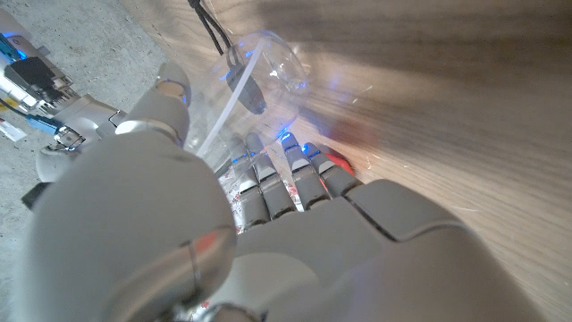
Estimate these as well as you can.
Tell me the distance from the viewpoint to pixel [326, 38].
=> Close to 113mm.
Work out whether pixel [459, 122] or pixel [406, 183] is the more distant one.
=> Pixel [406, 183] is further away.
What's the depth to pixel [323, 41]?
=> Maybe 117mm.
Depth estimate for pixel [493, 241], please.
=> Pixel [493, 241] sits about 133mm away.
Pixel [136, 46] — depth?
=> Close to 681mm.
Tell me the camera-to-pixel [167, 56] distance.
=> Roughly 704mm.
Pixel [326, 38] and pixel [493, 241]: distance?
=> Roughly 163mm.
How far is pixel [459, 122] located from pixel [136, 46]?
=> ~897mm
